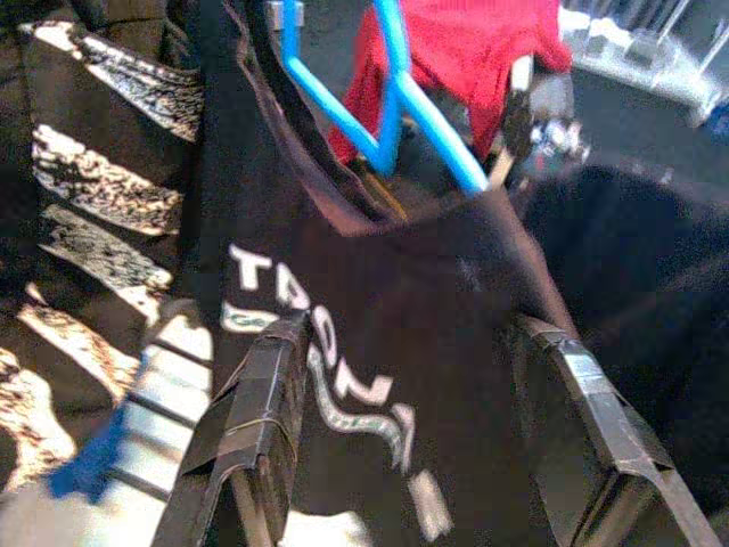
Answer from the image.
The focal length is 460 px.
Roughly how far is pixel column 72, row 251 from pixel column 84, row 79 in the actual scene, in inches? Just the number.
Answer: 5.1
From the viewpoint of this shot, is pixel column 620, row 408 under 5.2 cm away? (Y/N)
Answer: N
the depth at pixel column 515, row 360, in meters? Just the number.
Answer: 0.096
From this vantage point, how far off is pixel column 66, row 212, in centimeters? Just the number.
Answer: 28.7
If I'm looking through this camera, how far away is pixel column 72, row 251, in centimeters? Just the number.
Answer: 31.3
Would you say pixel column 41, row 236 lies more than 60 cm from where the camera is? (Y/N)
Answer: N
